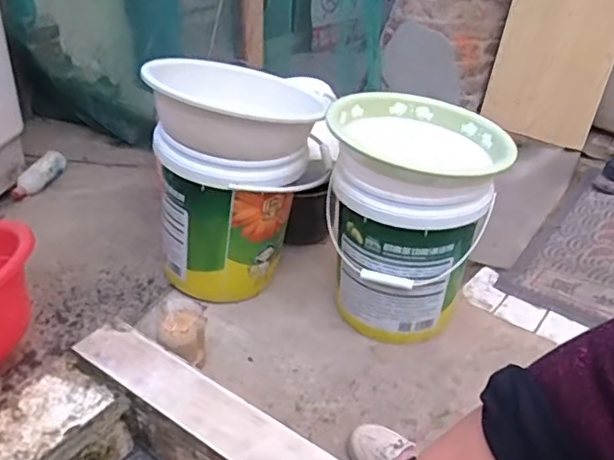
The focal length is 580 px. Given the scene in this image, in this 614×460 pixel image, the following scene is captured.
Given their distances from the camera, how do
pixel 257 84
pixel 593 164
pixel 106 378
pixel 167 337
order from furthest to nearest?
pixel 593 164
pixel 257 84
pixel 167 337
pixel 106 378

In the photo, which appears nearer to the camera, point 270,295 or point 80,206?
point 270,295

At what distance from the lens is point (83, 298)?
125.2 centimetres

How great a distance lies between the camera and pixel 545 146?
2.051 m

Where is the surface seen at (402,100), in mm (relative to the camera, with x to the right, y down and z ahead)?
(206, -277, 1225)

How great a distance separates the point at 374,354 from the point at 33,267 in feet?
2.629

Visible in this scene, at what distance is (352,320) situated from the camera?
1228mm

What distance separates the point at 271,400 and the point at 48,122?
1.363 m

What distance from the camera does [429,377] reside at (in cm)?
113.9

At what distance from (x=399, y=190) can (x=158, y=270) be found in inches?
24.66

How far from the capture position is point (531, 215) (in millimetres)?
1757

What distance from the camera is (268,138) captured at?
1.121 m

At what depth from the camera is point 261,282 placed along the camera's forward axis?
130.7 centimetres

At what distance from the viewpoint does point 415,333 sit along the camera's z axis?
1.198 m

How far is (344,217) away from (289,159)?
15.8 cm

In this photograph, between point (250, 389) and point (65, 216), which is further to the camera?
point (65, 216)

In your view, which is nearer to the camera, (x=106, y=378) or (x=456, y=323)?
(x=106, y=378)

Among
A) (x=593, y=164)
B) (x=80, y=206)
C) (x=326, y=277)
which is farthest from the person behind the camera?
(x=593, y=164)

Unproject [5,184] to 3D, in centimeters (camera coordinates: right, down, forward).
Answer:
(-78.7, -11.9, 154.2)

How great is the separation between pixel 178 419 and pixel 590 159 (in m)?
1.685

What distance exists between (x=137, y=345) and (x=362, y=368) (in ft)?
1.443

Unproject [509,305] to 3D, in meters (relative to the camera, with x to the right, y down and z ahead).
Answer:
(0.482, 0.179, 1.348)

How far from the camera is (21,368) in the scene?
106.8 centimetres
